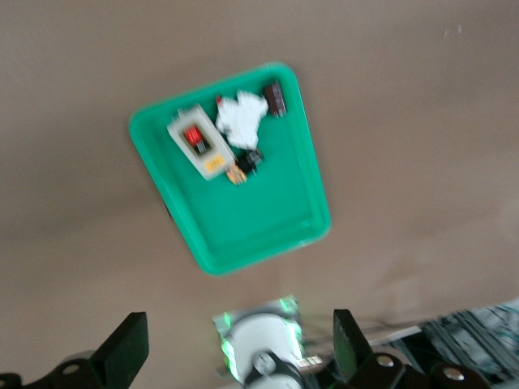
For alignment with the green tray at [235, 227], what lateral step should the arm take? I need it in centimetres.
left by 4 cm
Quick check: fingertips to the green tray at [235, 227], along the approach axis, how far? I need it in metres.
about 0.44 m
